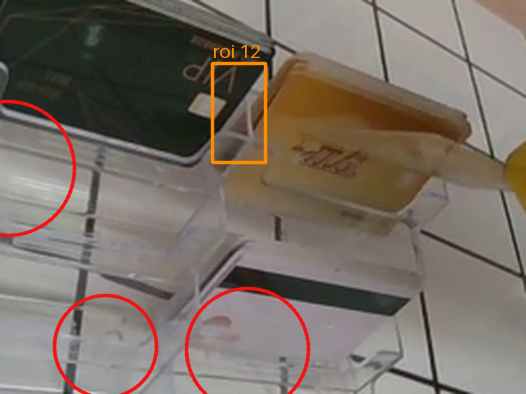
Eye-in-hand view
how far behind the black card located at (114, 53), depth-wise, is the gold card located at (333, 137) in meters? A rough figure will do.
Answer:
It's 0.05 m farther away.
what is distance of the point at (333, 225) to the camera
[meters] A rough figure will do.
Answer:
It's 0.32 m away.
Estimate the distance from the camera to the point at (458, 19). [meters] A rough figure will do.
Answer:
About 0.68 m from the camera.
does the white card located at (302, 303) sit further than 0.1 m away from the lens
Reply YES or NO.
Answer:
YES
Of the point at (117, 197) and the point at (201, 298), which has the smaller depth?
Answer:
The point at (201, 298) is closer to the camera.
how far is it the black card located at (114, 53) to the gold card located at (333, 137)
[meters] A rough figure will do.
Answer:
Estimated: 0.09 m.
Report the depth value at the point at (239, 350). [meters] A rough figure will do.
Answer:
About 0.32 m from the camera.
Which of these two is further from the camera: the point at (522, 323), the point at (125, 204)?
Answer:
The point at (522, 323) sits farther back.
